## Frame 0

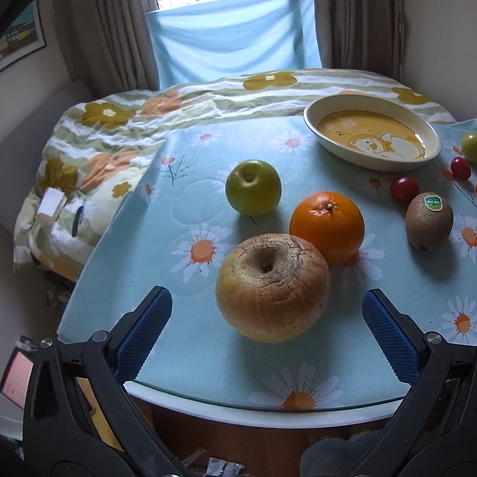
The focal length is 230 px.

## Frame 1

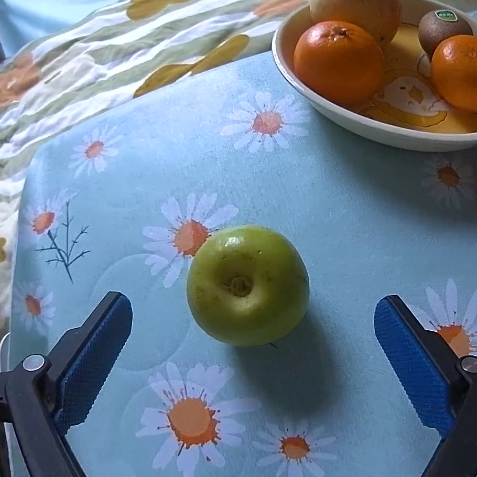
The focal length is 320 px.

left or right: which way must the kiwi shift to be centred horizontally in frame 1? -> Left.
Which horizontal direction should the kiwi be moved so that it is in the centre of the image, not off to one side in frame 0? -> Left.
